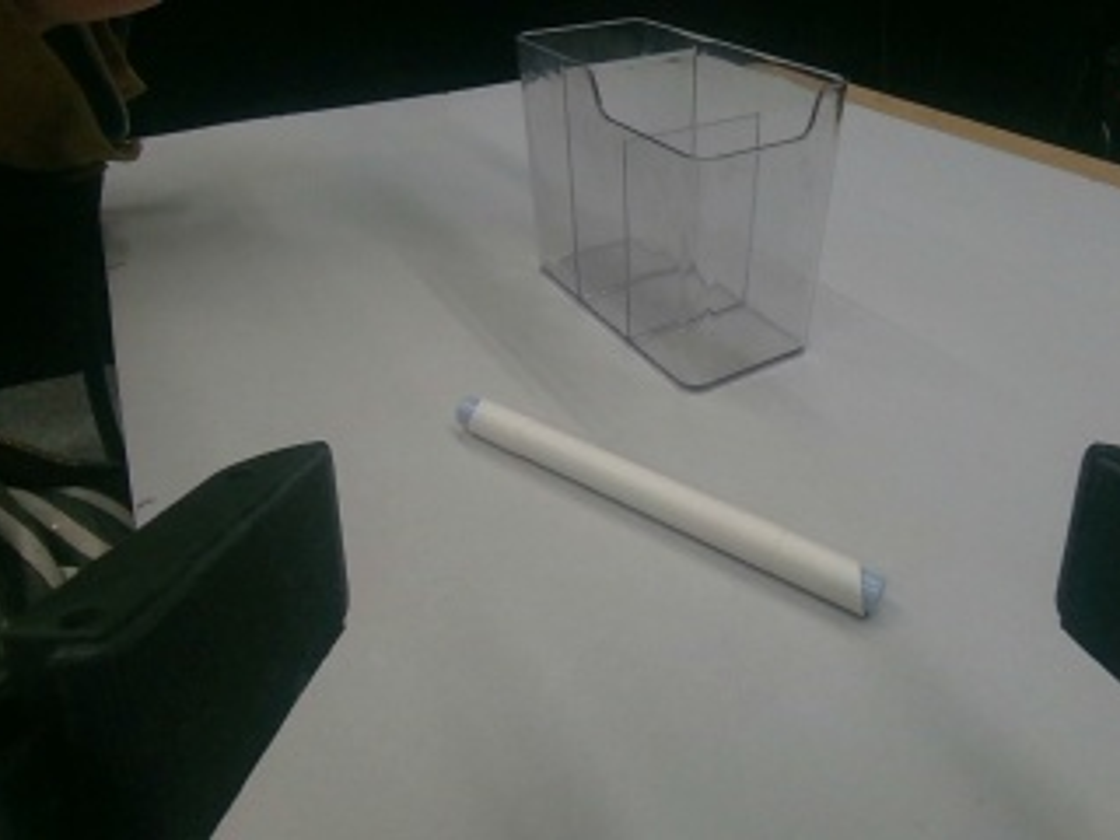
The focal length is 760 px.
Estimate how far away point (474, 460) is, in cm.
25.2
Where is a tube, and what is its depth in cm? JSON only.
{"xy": [666, 505], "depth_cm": 22.2}
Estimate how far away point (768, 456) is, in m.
0.25
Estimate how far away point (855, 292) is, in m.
0.34
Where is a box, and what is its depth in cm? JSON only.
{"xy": [684, 194], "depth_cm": 23.7}
